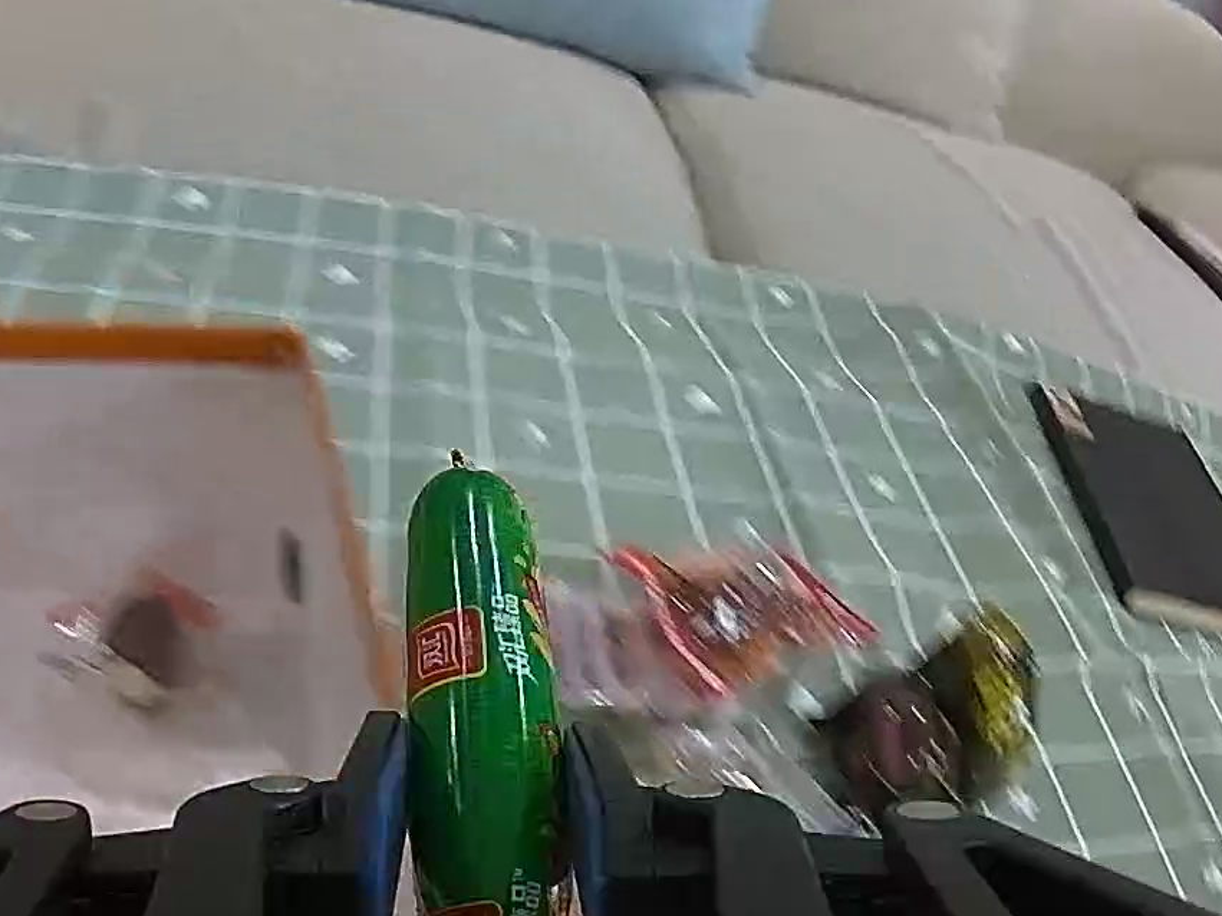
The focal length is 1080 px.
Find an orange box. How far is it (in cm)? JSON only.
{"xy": [320, 457], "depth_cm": 27.9}
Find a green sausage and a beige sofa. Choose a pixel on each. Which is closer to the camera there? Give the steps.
Green sausage: pixel (480, 694), depth ≈ 13.6 cm
Beige sofa: pixel (264, 62), depth ≈ 76.3 cm
Compare the depths: 13.6 < 76.3
Closer: green sausage
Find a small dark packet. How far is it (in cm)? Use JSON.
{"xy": [150, 629], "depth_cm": 32.0}
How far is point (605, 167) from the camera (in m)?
0.750
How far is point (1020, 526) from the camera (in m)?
0.525
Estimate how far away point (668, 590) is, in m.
0.378
